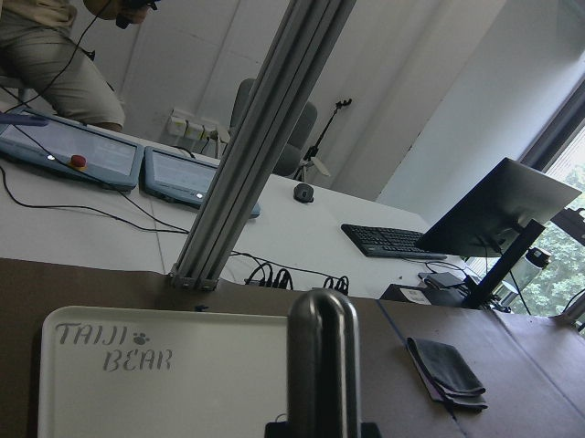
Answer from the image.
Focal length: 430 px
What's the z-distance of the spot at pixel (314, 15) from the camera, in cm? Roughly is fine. About 47 cm
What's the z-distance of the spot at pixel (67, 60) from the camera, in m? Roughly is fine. About 1.32 m
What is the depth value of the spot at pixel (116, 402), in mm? About 449 mm
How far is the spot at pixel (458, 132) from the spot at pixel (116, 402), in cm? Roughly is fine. About 240 cm
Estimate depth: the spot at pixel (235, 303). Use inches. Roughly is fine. About 26 in
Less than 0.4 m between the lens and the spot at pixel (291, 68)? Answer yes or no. No
